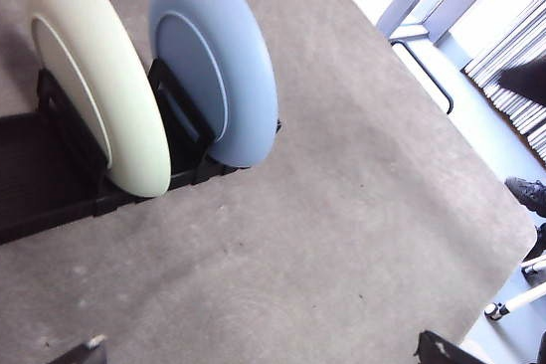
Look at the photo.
Operator: To be placed on the black rack @ x=20, y=176, does the blue plate @ x=210, y=42 have to go down or up in the frame?
Robot: Down
Operator: To get the black rack @ x=20, y=176 over to the blue plate @ x=210, y=42, would it have to go right or left in the image?
Robot: Right
Operator: Does a forward move of 0.1 m leave the gripper's fingertips short of the blue plate @ x=210, y=42? Write 1 for yes and 0 for no.
Robot: 1
